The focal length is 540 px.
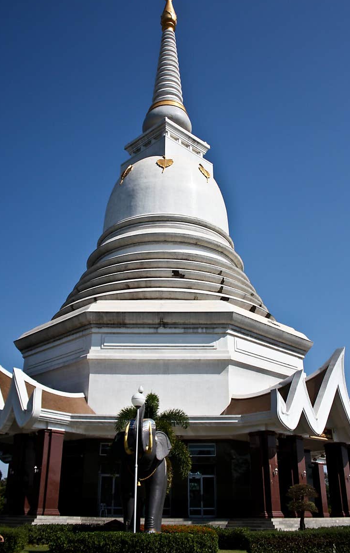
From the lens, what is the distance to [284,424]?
19093 millimetres

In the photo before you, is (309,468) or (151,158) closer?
(309,468)

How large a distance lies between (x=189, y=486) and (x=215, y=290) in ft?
30.5

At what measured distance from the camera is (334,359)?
23.0 meters

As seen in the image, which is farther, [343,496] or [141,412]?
[343,496]

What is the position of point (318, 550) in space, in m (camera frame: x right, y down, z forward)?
(3.01, 5.75, 11.64)

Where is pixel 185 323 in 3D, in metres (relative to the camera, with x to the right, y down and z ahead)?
(0.44, 2.05, 23.63)

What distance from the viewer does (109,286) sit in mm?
26603

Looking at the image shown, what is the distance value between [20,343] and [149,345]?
8.09m

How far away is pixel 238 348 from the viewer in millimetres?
23874

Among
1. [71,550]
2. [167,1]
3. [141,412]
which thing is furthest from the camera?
[167,1]

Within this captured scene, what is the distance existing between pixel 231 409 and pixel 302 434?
9.33 feet

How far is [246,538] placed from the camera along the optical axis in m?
14.7

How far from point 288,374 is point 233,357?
441 centimetres

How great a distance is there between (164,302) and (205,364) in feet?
11.2

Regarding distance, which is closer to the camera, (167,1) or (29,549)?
(29,549)

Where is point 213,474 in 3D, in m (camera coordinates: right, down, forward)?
(1.44, 7.51, 20.86)

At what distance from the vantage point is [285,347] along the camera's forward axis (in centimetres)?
2665

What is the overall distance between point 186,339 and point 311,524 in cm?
847

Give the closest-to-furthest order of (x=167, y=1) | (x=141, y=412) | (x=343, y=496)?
(x=141, y=412) < (x=343, y=496) < (x=167, y=1)

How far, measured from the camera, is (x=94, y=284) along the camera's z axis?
27847 mm

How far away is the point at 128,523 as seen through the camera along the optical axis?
1423 centimetres

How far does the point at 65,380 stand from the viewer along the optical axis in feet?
81.0
